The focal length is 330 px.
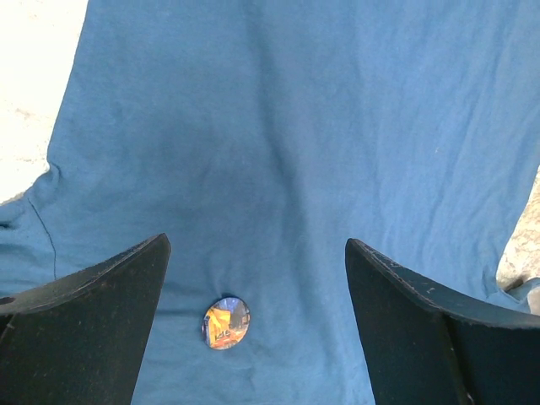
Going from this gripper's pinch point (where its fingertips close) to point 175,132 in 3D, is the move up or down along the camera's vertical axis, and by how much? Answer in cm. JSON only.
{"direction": "up", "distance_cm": 6.8}

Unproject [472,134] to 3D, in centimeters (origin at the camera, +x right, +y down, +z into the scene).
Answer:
(20.8, -7.2, 33.5)

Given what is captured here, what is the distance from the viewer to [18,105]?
0.632ft

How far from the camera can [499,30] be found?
0.312 metres

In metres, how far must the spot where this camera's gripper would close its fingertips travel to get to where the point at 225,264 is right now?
0.123

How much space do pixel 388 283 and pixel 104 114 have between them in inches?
7.74

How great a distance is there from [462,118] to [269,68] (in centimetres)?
21.1

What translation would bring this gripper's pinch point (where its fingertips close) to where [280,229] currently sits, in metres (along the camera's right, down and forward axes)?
(0.016, 0.003, 0.126)

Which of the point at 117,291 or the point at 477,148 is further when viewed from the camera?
the point at 477,148

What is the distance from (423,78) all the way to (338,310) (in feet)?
0.755

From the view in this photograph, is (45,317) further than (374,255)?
No

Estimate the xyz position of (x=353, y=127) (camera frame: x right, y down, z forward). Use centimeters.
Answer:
(7.1, -6.5, 27.8)

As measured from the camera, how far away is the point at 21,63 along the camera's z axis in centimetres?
18.8

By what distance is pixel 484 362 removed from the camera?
5.4 cm

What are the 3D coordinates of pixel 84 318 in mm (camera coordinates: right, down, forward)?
(-47, 29, 84)

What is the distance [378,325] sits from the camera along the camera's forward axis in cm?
10.5

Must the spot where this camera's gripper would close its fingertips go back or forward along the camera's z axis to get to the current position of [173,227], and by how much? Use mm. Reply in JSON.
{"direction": "forward", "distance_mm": 92}

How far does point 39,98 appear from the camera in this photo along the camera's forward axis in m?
0.196

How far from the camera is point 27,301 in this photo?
0.075 meters

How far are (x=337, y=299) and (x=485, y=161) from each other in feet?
0.725

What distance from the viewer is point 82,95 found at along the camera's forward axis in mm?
202

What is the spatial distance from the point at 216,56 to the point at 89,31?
0.078 m

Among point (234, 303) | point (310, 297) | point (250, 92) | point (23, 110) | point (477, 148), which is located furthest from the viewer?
point (477, 148)

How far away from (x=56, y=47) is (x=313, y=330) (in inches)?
11.74

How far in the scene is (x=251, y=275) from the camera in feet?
0.904

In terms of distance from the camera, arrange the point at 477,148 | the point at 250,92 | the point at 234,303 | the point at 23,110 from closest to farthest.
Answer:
the point at 23,110 → the point at 250,92 → the point at 234,303 → the point at 477,148

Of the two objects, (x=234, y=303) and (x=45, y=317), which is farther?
(x=234, y=303)
